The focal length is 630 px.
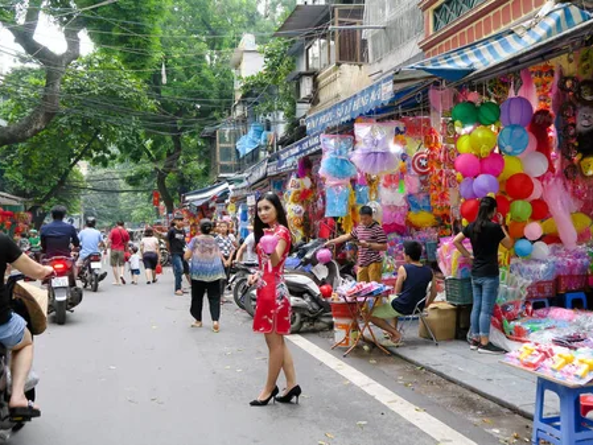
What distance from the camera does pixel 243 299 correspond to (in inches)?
405

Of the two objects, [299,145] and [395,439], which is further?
[299,145]

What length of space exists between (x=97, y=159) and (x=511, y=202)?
26440mm

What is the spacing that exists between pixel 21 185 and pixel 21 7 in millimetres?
15437

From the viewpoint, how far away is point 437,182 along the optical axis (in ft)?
31.0

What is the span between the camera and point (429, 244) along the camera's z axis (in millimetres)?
10362

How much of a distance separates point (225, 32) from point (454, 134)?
32.2 m

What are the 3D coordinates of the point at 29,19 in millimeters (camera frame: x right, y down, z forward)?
(-8683, -6625, 20617)

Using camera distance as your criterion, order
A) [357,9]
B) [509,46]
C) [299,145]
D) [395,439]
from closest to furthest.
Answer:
[395,439], [509,46], [299,145], [357,9]

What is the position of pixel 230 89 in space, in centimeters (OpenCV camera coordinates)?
(-364, -736, 3462)

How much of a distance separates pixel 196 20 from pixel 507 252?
3367 centimetres

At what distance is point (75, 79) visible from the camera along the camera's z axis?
24632 mm

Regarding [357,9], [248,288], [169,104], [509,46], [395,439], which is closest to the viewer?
[395,439]

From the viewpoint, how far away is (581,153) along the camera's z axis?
7413mm

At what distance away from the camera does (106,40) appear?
21.8m

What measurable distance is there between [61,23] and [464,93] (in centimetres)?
1694

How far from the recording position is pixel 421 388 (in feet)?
18.8

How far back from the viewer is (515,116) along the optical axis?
712 centimetres

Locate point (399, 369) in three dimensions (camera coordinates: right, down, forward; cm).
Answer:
(109, 154, 655)

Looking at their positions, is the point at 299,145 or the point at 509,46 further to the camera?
the point at 299,145

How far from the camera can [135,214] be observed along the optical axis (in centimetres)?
7017

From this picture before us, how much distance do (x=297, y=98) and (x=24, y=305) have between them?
17.6 meters
